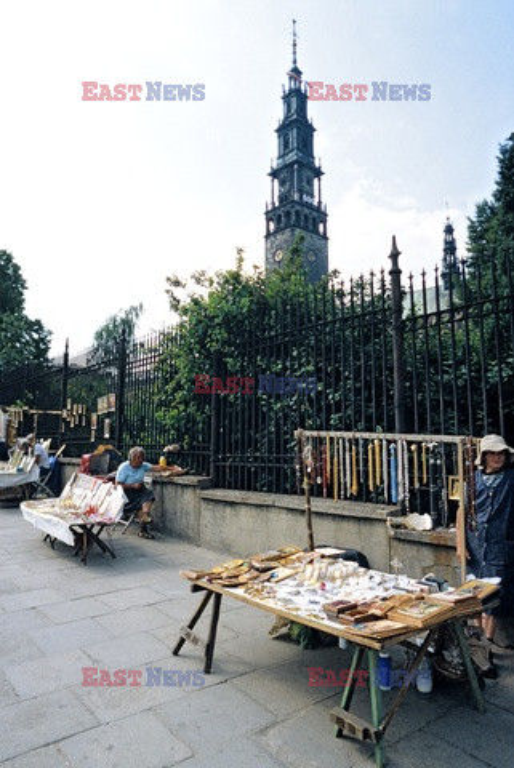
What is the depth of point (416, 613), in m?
2.532
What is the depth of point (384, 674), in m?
3.051
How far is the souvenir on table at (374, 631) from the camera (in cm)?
240.5
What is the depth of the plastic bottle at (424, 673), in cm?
303.3
